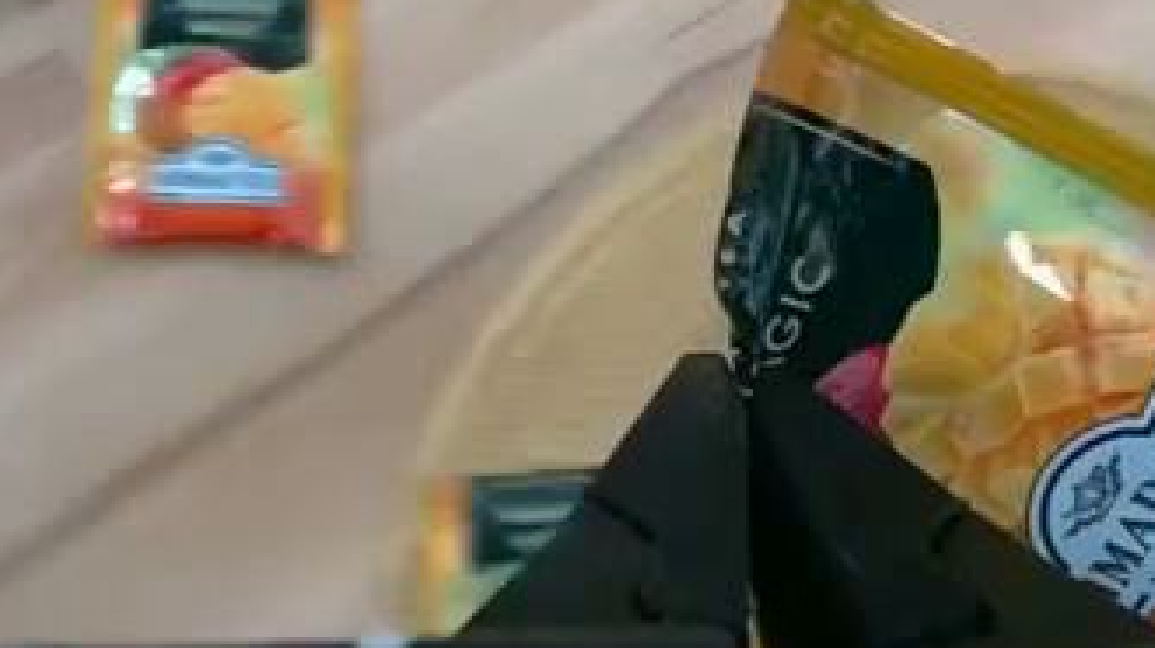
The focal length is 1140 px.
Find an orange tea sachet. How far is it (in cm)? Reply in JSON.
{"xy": [225, 40], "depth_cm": 29.6}
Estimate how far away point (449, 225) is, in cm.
30.8
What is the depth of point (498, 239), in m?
0.311
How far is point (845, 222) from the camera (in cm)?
10.6
